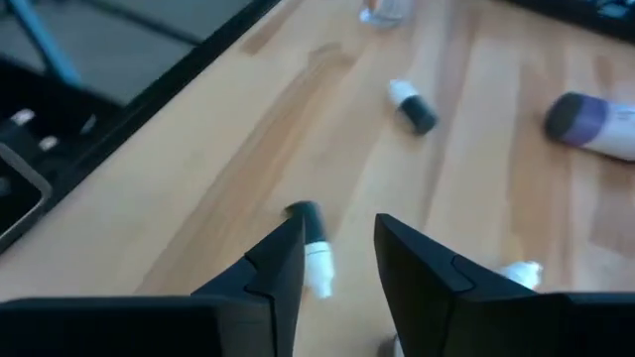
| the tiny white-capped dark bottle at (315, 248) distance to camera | 0.156 m. |
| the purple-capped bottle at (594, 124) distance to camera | 0.220 m. |
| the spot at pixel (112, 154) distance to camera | 0.191 m. |
